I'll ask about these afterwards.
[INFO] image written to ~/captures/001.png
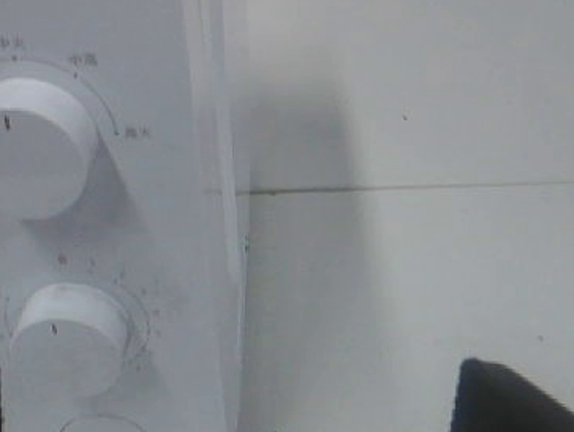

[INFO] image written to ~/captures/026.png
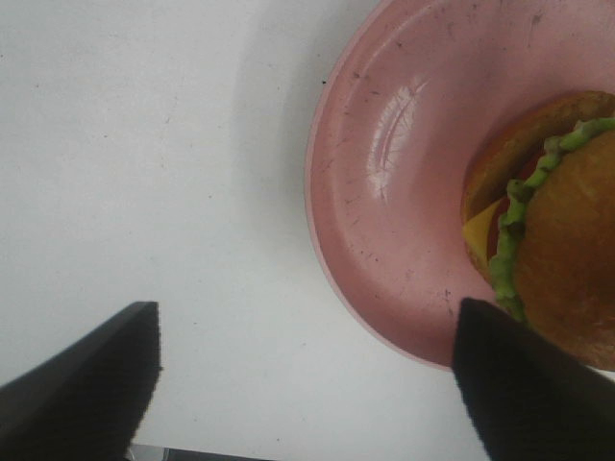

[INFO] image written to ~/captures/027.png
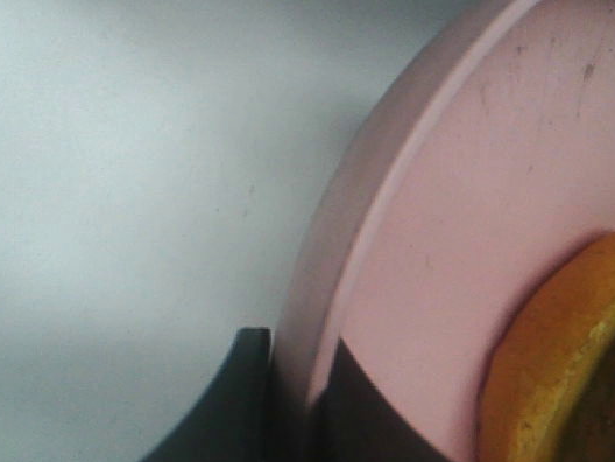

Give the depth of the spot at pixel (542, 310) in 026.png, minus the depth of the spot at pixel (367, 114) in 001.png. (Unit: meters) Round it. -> -0.43 meters
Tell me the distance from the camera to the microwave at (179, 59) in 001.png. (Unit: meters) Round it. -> 0.21 meters
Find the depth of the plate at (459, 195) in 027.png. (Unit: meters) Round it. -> 0.13 meters
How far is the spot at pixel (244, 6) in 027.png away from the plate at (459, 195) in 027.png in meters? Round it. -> 0.14 meters
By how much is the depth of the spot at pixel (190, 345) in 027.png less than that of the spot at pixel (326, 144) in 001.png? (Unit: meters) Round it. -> 0.34 meters
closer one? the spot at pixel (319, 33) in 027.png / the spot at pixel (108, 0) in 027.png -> The spot at pixel (108, 0) in 027.png
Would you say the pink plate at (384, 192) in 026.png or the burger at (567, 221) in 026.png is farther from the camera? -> The pink plate
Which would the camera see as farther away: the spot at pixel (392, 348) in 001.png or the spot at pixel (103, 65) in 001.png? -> The spot at pixel (392, 348) in 001.png
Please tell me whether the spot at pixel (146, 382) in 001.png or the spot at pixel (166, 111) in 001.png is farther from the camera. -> The spot at pixel (146, 382) in 001.png
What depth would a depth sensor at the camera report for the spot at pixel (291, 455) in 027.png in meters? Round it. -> 0.09 meters
